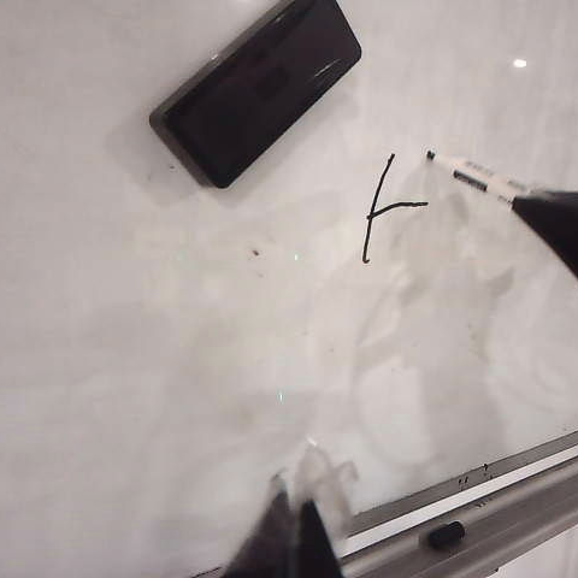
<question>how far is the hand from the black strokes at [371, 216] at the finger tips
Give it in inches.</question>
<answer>12.3 inches</answer>
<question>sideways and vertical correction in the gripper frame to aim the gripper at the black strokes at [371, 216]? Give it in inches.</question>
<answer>right by 1.0 inches, down by 2.5 inches</answer>
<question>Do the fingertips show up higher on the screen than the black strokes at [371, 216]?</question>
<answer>no</answer>
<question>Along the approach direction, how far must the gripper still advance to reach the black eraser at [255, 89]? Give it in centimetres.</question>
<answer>24.5 centimetres</answer>
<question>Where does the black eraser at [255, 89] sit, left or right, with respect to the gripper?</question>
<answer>left</answer>
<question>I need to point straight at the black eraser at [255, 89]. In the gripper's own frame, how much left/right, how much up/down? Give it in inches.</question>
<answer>left by 1.6 inches, up by 1.2 inches</answer>
